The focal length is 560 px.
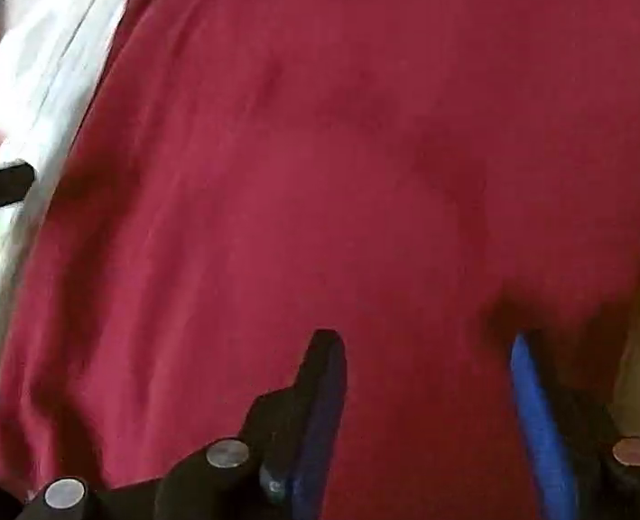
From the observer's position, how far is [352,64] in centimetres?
22.1

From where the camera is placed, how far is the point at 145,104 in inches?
11.71

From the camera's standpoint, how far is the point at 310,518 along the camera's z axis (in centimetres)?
8.2

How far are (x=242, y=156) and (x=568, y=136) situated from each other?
13.9 centimetres

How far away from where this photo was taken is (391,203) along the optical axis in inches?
7.71

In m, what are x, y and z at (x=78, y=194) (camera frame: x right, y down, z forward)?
(-0.135, -0.033, 0.287)

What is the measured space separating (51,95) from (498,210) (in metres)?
0.378

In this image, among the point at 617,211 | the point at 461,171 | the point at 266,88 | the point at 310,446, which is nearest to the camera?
the point at 310,446

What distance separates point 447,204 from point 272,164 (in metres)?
0.082

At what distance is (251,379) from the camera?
8.25 inches

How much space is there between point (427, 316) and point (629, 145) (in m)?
0.086

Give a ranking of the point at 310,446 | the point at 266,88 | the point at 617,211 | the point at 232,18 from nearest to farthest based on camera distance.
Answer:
the point at 310,446
the point at 617,211
the point at 266,88
the point at 232,18

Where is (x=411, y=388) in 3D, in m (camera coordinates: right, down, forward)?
(0.028, 0.042, 0.175)

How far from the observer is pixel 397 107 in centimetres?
20.4

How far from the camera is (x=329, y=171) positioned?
0.214 m

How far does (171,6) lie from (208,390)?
23.6cm

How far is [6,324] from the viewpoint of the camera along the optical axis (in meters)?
0.341

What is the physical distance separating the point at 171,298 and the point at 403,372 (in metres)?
0.116

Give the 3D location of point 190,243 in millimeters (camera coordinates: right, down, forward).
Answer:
(-59, -7, 247)

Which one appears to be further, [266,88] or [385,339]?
[266,88]

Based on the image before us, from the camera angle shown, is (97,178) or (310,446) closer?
(310,446)

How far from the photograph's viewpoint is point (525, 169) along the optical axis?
17.2 cm

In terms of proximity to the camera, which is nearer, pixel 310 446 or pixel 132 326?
pixel 310 446
